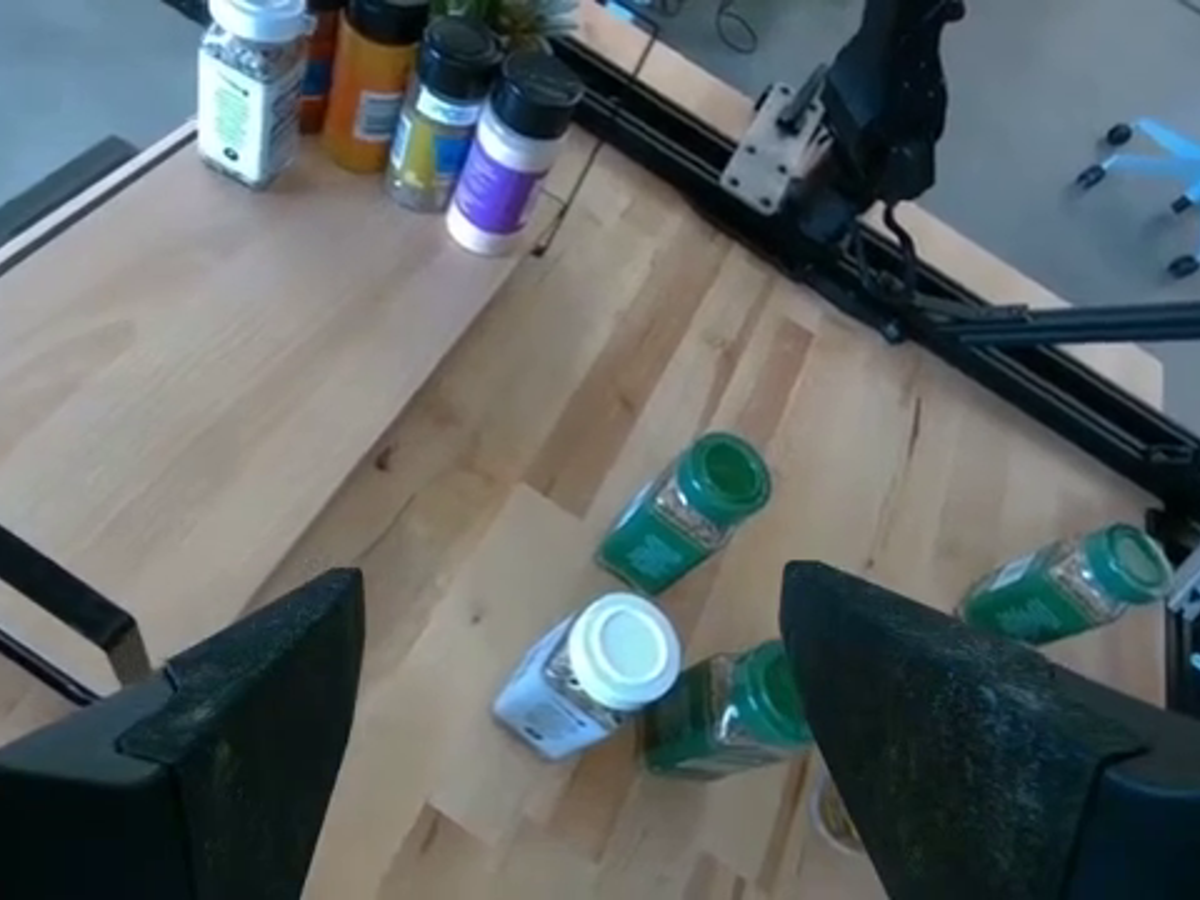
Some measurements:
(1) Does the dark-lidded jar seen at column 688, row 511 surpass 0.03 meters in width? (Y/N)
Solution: Y.
